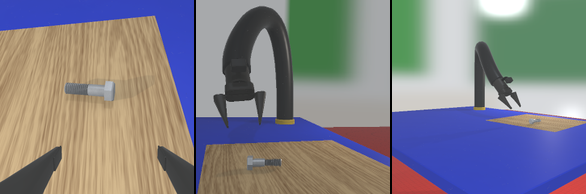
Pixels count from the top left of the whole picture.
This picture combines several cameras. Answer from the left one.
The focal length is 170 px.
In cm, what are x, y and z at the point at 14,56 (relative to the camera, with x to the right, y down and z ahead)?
(-14.4, -7.1, 30.9)

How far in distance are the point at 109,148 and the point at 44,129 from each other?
0.087 m

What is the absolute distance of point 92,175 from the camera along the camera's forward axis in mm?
188

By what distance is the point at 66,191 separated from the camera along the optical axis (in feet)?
0.605

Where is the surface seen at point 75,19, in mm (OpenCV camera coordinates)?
(-43, -159, 345)

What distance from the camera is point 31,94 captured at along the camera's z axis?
0.848 feet

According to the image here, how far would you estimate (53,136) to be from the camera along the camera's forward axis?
0.218 metres

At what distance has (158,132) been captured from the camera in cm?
19.9

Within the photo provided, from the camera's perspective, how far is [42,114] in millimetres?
237

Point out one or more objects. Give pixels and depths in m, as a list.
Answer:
- bolt (92, 89): 0.222 m

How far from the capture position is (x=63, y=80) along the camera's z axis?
0.264m

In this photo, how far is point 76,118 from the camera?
0.742 ft
